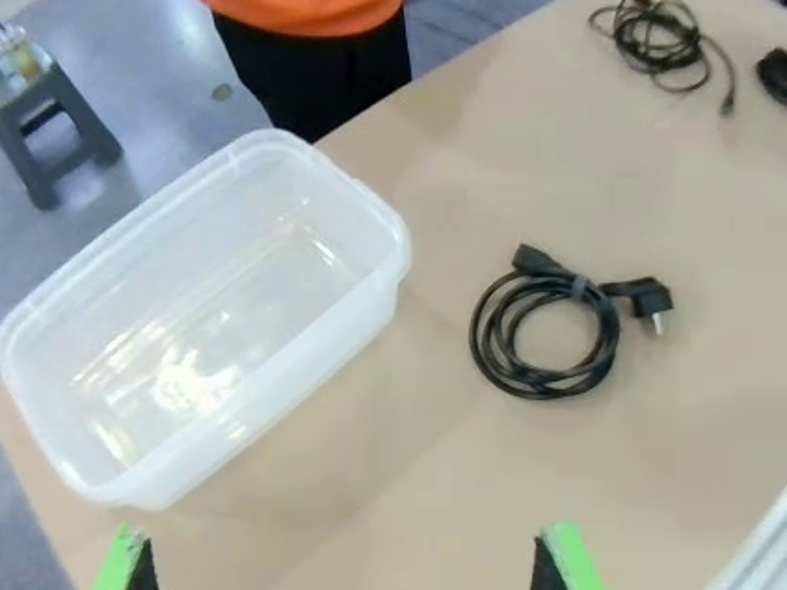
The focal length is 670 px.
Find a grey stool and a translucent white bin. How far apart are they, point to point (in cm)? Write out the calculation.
Grey stool: pixel (15, 116), depth ≈ 169.0 cm
Translucent white bin: pixel (218, 302), depth ≈ 64.3 cm
Offset across the image ≈ 106.6 cm
Depth offset = 169.0 - 64.3 = 104.7 cm
Straight-line distance = √(offset across the image² + depth offset²) = √(106.6² + 104.7²) = 149.4 cm
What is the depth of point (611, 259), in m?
0.616
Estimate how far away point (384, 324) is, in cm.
60.5
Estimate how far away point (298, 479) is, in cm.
56.2
